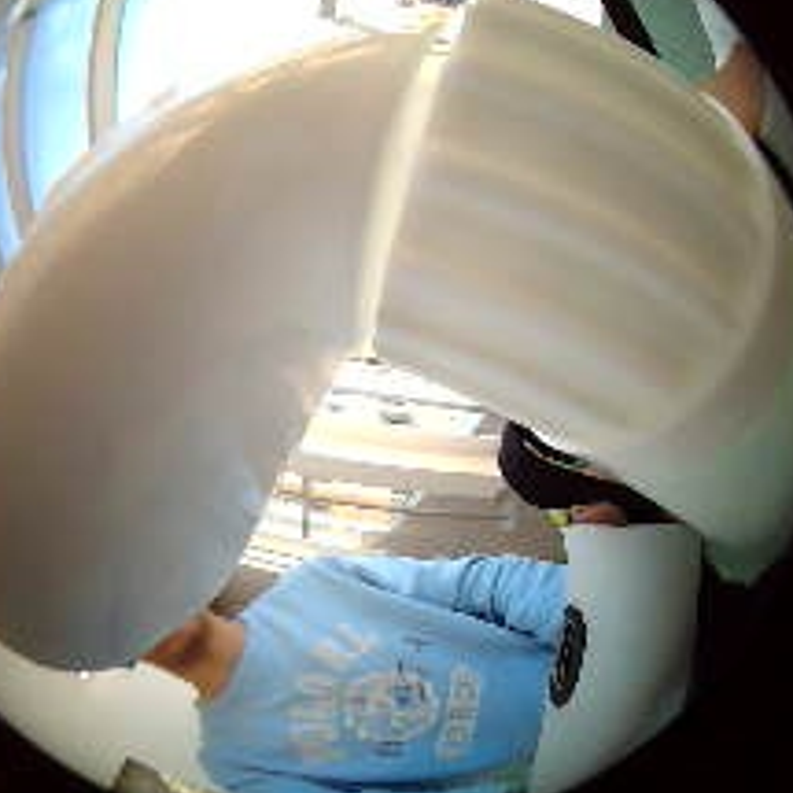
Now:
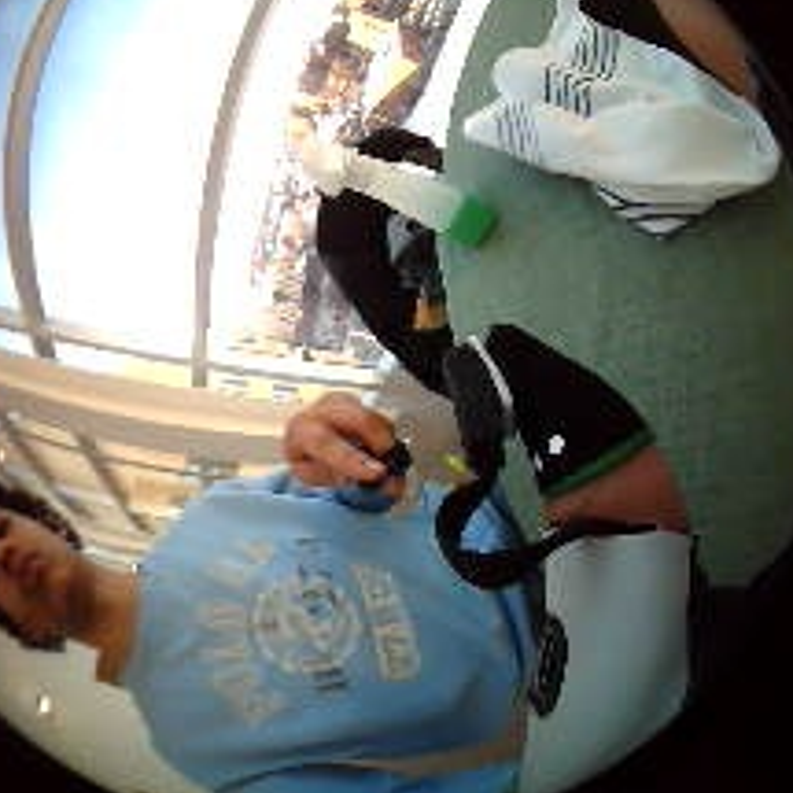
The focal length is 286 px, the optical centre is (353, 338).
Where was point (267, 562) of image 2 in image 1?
[369, 653]
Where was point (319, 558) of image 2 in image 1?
[418, 658]
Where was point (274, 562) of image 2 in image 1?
[377, 654]
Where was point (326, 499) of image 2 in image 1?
[431, 598]
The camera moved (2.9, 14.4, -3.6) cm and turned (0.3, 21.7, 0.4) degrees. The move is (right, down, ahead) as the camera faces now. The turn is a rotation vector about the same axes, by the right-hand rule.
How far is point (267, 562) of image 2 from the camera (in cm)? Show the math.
In image 1: (369, 653)
Lens distortion: too large to triangulate
Depth ≈ 24.0 cm
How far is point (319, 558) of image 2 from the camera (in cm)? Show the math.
In image 1: (418, 658)
Lens distortion: too large to triangulate
Depth ≈ 24.9 cm
